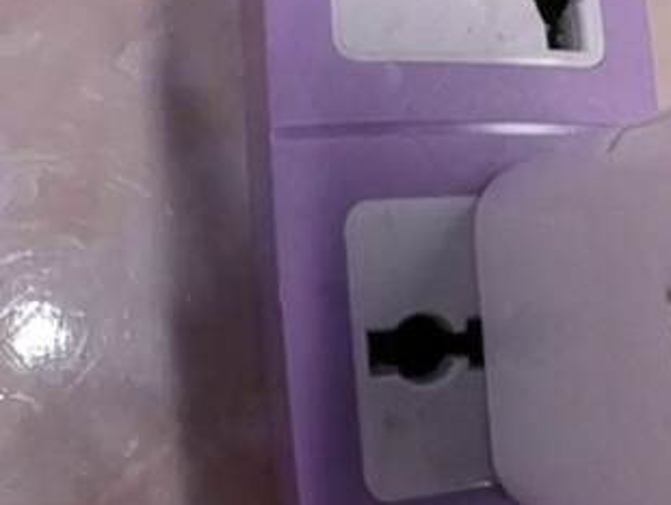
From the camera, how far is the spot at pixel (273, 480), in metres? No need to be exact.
0.11 m.
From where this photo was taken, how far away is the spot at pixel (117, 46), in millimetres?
109 mm.
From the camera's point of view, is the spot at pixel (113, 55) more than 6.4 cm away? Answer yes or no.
Yes.
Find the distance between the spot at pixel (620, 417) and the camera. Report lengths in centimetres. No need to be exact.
6 cm.
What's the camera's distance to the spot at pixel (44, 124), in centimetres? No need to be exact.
11 cm.
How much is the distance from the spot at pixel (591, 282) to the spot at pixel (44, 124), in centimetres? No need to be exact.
8 cm.
